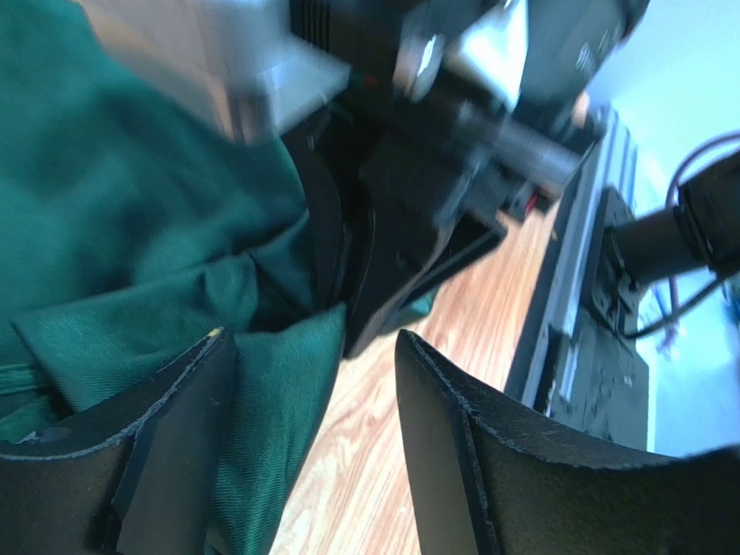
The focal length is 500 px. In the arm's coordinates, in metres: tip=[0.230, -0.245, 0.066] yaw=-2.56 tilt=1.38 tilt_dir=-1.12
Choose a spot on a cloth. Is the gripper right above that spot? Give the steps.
Cloth: pixel (102, 237)
Where the gripper would land: (294, 355)
Error right in the picture: about -0.056 m
Error up in the picture: about 0.045 m
Picture right, in the arm's axes = (cos(yaw), sin(yaw)) = (cos(-2.56), sin(-2.56)) = (-0.836, -0.549)
Picture up, in the arm's axes = (-sin(yaw), cos(yaw)) = (0.549, -0.836)
Move = error right * picture right + error up * picture up = -0.056 * (-0.836, -0.549) + 0.045 * (0.549, -0.836) = (0.072, -0.007) m
Goal = tip + move = (0.230, -0.245) + (0.072, -0.007) = (0.302, -0.252) m
Length of the move = sqrt(0.072^2 + (-0.007)^2) = 0.072 m
Lined up (within 0.02 m)? 0.072 >= 0.02, so no
